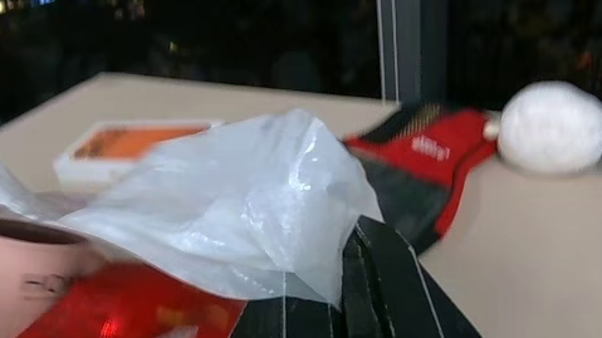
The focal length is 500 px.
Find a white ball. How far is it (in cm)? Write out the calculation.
Pixel: (552, 135)
Edge pixels: (549, 173), (557, 82)
Size in pixels = √((557 - 549)² + (173 - 82)²) = 91 px
Actual size ≈ 7.7 cm
Distance from the camera = focal length · actual size / size in pixels = 500 · 7.7 / 91 = 42.3 cm
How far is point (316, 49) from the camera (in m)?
0.930
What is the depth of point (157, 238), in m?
0.086
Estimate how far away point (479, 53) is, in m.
0.858
